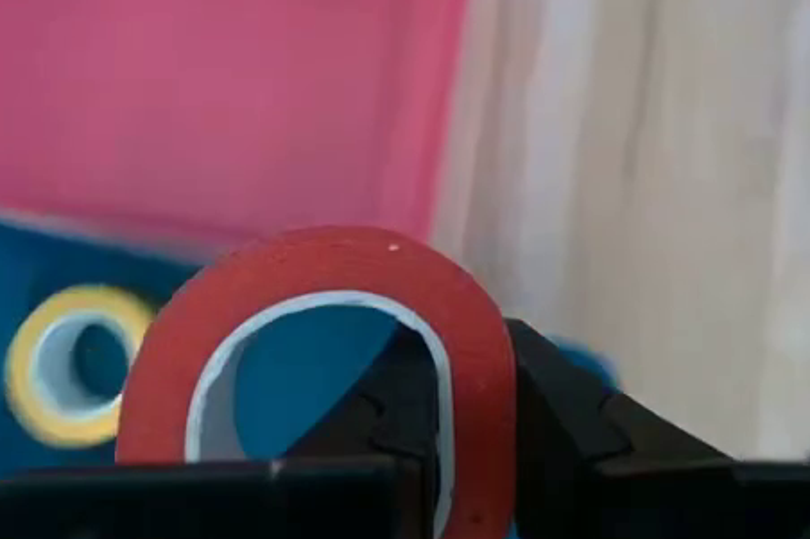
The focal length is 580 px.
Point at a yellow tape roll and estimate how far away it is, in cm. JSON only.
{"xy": [68, 418], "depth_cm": 22.1}
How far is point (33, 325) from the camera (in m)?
0.23
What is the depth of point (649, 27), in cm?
27.8
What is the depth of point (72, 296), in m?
0.23
